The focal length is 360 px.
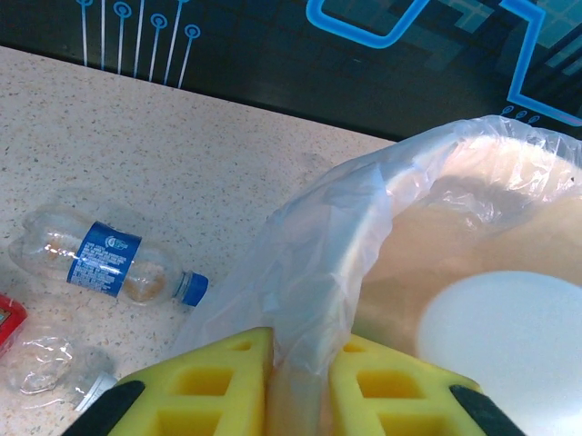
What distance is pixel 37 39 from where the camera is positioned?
38.9 cm

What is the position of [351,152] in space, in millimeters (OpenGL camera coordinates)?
(96, 104, -563)

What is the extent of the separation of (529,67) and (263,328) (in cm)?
61.0

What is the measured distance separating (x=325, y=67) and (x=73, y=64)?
1.020ft

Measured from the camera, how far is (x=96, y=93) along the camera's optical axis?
0.411 m

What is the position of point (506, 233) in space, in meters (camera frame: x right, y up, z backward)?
(0.123, -0.009, -0.201)

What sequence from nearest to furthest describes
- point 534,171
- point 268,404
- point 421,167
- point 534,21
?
1. point 268,404
2. point 421,167
3. point 534,171
4. point 534,21

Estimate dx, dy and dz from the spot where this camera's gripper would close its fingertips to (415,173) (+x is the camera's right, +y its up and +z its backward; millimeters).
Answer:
(39, 48, -22)

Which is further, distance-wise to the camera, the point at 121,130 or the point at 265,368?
the point at 121,130

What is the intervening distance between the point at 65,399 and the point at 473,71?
616 mm

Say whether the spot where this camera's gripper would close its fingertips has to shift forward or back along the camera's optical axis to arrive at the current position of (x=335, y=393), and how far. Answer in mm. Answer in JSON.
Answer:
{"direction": "back", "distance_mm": 32}

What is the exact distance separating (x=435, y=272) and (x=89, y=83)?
42.5 cm

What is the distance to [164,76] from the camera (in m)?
0.452

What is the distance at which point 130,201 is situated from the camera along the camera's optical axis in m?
0.375

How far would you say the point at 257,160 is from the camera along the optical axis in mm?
473

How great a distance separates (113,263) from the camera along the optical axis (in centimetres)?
29.0

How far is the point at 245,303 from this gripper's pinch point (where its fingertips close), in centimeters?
3.5

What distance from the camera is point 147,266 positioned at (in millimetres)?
309

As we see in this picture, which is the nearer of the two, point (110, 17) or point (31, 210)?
point (31, 210)

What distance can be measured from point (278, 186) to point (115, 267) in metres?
0.235

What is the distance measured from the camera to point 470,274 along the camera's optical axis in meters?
0.231

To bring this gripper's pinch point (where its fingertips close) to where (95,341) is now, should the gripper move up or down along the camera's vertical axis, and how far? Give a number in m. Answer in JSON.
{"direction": "down", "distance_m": 0.074}

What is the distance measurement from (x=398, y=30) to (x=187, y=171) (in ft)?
1.022

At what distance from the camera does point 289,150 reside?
50.5cm

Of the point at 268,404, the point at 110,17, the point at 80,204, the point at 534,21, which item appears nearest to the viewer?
the point at 268,404

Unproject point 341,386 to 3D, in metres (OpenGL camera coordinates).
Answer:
(0.009, -0.030, -0.062)

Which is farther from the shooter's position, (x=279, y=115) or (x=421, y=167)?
(x=279, y=115)
